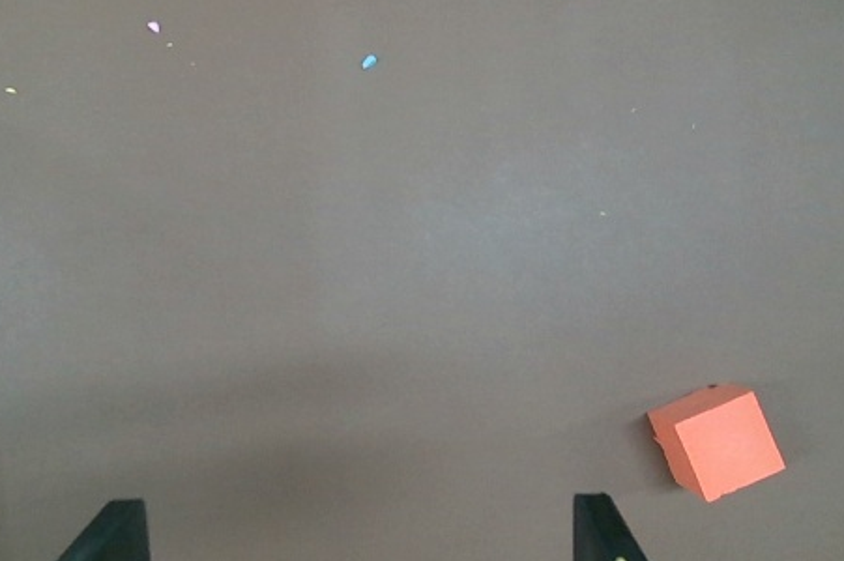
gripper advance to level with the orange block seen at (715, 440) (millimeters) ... 326
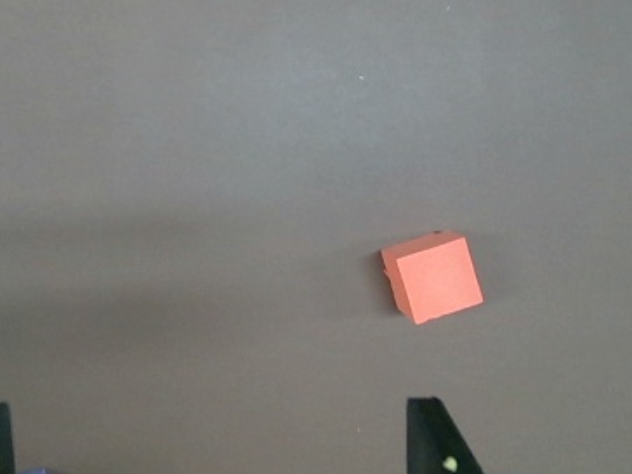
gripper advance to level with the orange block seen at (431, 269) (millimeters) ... 392
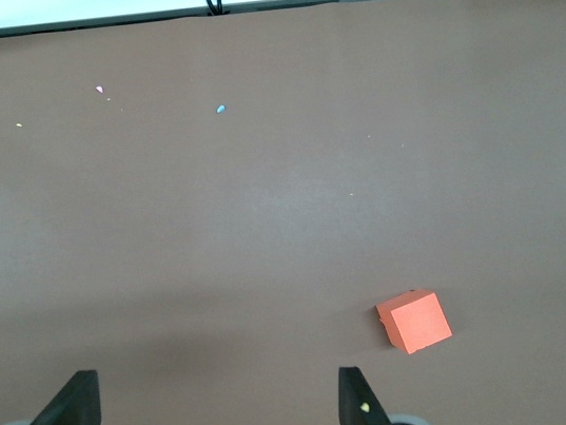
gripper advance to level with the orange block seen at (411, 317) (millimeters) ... 335
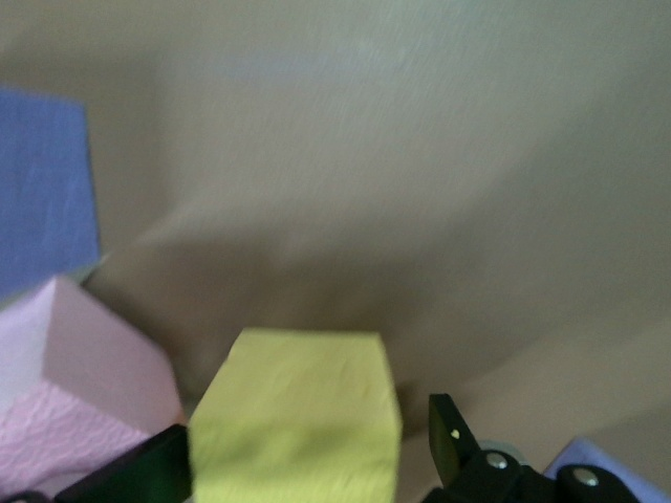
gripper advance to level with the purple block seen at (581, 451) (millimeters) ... 11
